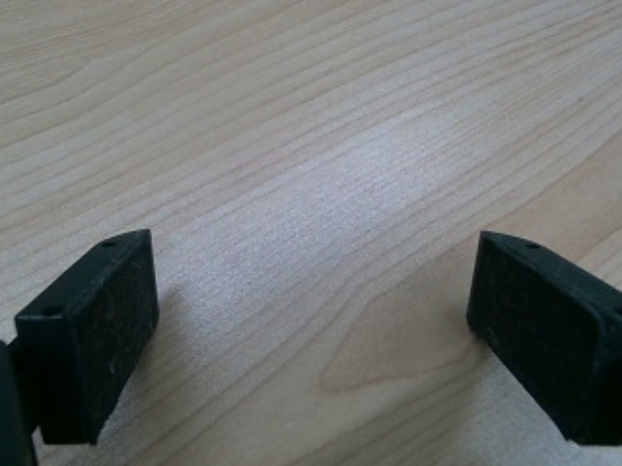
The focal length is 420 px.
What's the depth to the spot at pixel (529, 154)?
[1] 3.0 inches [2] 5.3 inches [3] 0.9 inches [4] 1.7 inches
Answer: 2
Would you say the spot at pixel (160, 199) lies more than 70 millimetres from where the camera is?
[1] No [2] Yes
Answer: 2
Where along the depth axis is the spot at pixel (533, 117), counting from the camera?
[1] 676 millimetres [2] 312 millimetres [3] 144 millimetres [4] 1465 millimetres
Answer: 3
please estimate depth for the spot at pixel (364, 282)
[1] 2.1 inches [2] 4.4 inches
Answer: 2
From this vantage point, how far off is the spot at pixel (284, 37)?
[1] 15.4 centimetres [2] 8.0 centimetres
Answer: 1
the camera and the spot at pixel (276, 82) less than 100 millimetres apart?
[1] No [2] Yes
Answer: 1
